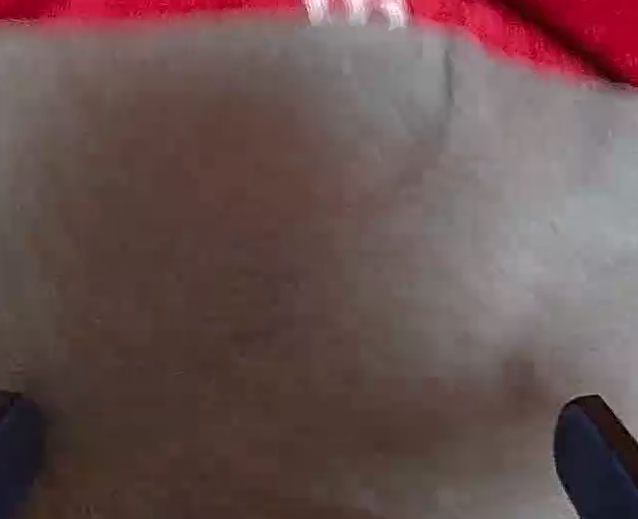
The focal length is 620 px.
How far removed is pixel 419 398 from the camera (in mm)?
131

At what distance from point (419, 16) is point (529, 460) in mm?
151

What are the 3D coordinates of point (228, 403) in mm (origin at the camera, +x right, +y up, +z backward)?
(-18, -30, -124)

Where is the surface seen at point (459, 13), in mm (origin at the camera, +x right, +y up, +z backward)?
(53, 90, -211)

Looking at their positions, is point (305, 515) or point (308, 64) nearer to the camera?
point (305, 515)

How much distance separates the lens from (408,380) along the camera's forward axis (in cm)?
13.2

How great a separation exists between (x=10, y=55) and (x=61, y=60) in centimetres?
1.6

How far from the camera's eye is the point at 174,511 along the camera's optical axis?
4.37 inches

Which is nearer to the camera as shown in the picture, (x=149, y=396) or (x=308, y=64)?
(x=149, y=396)

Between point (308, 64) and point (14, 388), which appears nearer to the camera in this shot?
point (14, 388)

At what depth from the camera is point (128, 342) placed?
0.408ft

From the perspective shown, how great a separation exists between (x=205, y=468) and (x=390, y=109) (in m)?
0.10

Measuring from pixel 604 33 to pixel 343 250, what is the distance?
15.4cm

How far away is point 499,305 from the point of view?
145 millimetres

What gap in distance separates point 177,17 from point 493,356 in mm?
140

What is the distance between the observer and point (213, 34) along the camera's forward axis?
161mm

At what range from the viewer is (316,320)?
0.14 meters

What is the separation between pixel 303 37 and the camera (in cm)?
16.7

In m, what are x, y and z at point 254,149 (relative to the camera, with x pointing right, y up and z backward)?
(-0.016, 0.027, -0.148)

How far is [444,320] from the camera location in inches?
5.49

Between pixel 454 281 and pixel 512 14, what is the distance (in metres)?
0.13
